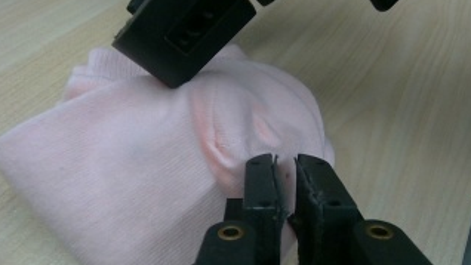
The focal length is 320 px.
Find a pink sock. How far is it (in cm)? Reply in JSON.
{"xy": [138, 173], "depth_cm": 9.2}
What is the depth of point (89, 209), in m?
0.09
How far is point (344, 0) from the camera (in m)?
0.20
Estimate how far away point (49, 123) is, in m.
0.09
